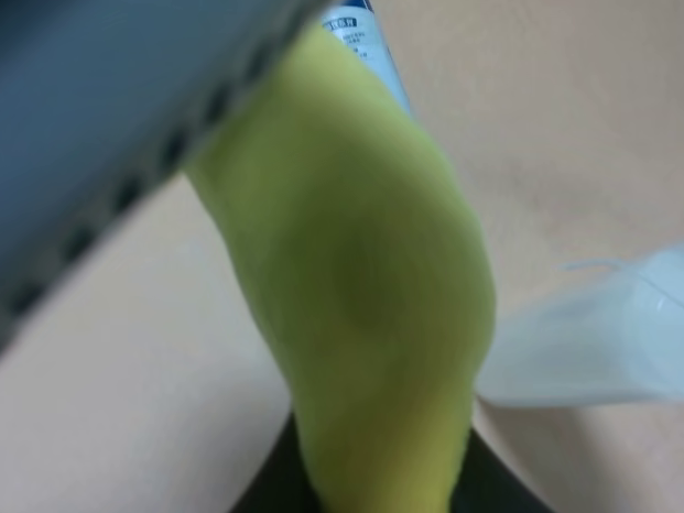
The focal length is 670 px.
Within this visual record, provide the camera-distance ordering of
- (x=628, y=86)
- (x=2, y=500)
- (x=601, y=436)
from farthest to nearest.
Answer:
(x=628, y=86), (x=601, y=436), (x=2, y=500)

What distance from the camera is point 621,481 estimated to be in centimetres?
34.7

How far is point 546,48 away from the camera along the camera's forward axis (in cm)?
40.0

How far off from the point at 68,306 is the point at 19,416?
2.11 inches

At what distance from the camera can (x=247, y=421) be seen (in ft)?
1.062

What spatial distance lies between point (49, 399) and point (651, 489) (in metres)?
0.301

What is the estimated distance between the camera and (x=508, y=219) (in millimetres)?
368

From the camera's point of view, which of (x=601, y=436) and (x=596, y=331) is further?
(x=601, y=436)

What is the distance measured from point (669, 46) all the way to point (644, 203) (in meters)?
0.107

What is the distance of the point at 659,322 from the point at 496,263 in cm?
16.1

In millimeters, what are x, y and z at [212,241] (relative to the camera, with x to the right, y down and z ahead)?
(-66, -8, 343)

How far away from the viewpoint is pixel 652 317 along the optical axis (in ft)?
0.662

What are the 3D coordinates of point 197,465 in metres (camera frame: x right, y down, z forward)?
(-0.067, 0.097, 0.315)

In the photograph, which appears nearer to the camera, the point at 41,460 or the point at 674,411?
the point at 41,460

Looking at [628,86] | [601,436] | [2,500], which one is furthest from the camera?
[628,86]

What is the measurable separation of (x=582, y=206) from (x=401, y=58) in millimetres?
131

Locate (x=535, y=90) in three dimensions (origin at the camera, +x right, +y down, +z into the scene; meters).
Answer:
(0.112, -0.096, 0.391)

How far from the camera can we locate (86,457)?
30.8 cm

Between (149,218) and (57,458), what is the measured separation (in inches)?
4.72

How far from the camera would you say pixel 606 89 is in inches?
15.72

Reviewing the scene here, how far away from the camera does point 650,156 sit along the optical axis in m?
0.393

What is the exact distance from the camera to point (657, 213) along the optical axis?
38.4 cm
